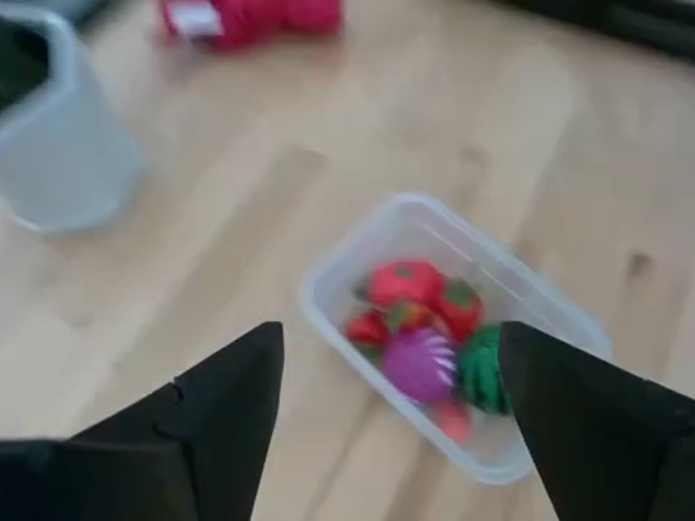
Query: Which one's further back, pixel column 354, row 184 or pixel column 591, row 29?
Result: pixel column 591, row 29
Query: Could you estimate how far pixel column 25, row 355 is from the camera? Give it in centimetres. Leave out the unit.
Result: 37.5
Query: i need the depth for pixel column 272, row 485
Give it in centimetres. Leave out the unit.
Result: 33.0
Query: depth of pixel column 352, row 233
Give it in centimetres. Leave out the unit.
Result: 41.9
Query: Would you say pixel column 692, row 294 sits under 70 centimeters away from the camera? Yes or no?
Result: Yes.
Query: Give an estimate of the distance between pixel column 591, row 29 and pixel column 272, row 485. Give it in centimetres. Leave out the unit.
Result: 57.2
